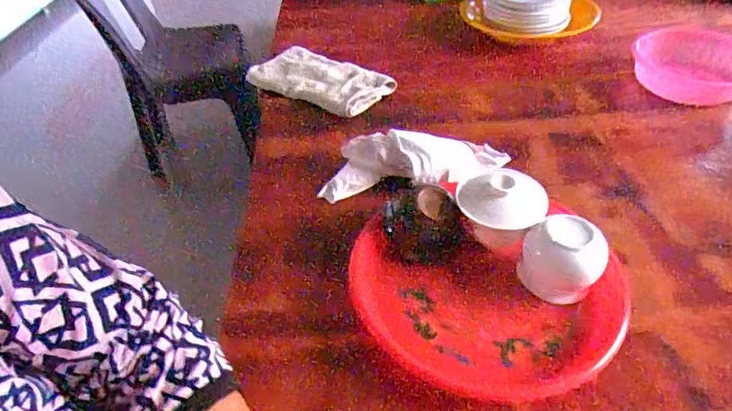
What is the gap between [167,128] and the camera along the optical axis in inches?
51.62

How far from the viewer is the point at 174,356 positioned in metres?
0.31

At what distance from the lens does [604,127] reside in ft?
2.27

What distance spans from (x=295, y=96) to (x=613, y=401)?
2.005 feet

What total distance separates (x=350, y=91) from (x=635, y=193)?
1.380 feet

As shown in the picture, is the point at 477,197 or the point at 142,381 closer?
the point at 142,381

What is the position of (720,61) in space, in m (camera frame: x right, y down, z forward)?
(0.564, -0.229, 0.783)

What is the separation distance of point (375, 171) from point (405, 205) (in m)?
0.13

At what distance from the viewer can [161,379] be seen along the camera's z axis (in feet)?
0.99

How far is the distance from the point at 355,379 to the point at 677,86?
2.177 ft

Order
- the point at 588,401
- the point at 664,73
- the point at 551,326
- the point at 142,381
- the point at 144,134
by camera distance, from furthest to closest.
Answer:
the point at 144,134, the point at 664,73, the point at 551,326, the point at 588,401, the point at 142,381

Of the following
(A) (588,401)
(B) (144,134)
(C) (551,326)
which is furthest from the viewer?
(B) (144,134)

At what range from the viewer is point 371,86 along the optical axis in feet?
2.53

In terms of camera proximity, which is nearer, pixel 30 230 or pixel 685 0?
pixel 30 230

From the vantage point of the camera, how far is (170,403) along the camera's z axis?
297mm

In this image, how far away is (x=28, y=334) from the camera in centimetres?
25.8

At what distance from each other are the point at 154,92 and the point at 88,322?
43.27 inches

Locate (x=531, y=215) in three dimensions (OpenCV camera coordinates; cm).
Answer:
(16.2, 1.0, 48.0)

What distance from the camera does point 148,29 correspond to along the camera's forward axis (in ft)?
4.46

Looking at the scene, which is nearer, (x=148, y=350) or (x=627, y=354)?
(x=148, y=350)

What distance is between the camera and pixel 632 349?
42.6 cm

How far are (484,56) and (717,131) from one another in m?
0.41

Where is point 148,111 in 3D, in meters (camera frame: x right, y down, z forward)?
(-0.576, -0.250, 1.302)
